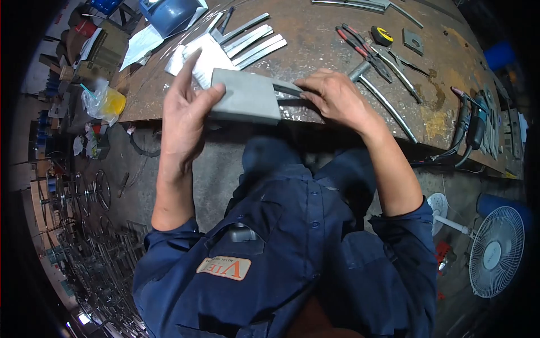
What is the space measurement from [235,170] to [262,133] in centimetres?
48.5

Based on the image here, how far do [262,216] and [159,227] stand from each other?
0.21m

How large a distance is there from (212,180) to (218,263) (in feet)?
3.13

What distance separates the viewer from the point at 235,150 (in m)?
1.07

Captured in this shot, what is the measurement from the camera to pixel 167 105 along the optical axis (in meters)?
0.18

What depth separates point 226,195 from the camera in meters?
1.10

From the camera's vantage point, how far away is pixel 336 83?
0.22m

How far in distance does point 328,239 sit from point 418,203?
18.7 cm

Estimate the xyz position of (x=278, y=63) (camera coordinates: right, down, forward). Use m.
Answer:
(0.009, -0.252, 0.360)

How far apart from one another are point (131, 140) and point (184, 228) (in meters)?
1.53

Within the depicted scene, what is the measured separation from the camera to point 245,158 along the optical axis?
631 mm

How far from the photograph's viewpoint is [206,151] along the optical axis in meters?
1.10

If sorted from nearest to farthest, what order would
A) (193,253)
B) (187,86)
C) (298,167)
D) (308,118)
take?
(187,86), (193,253), (308,118), (298,167)

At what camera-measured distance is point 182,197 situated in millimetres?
257

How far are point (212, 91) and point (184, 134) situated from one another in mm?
62

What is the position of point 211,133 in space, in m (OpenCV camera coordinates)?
(-0.416, -0.234, 1.078)

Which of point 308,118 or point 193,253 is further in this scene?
point 308,118

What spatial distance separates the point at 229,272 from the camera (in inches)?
7.65

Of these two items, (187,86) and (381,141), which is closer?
(187,86)

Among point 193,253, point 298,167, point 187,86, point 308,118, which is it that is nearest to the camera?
point 187,86

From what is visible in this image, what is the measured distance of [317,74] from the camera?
0.827ft

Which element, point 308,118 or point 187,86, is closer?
point 187,86

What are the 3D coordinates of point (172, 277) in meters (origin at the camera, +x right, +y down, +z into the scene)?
(-0.138, 0.147, 0.171)
